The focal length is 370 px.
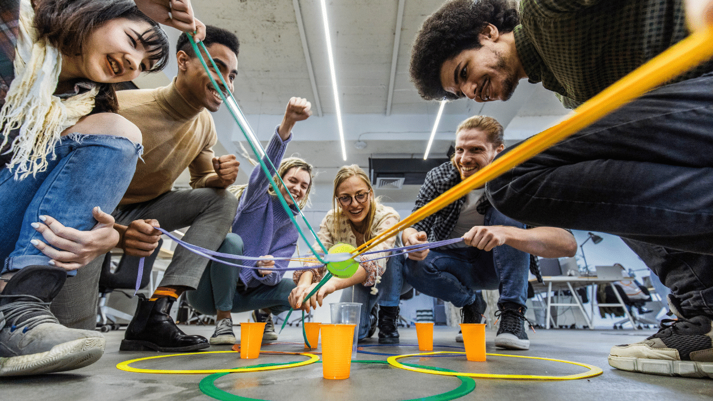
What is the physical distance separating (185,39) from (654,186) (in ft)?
5.95

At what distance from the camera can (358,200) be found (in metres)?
1.86

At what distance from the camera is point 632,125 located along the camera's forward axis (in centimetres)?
69

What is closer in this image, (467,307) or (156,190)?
(156,190)

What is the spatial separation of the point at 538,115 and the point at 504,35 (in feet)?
17.9

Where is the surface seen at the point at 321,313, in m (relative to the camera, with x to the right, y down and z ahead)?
(-0.32, 1.04, 3.38)

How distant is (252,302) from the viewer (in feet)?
6.05

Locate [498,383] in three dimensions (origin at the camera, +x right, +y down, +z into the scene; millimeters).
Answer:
(300, 385, 775)

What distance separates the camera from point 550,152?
78cm

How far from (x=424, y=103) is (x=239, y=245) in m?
4.58

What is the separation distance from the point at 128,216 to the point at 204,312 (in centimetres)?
64

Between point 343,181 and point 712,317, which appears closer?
point 712,317

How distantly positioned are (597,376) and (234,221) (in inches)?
65.5

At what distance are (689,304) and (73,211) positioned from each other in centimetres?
153

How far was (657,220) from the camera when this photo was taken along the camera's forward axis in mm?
666

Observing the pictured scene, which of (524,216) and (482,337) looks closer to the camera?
(524,216)

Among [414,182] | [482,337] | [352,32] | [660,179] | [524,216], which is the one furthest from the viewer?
[414,182]

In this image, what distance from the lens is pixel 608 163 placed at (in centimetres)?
71

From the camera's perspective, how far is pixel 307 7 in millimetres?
3850

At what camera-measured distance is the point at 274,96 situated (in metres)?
5.49

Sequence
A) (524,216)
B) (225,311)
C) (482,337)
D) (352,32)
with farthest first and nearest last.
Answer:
1. (352,32)
2. (225,311)
3. (482,337)
4. (524,216)

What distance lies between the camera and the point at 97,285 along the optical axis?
1.36 metres

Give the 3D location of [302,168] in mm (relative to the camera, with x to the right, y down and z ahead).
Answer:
(-318, -188, 2158)
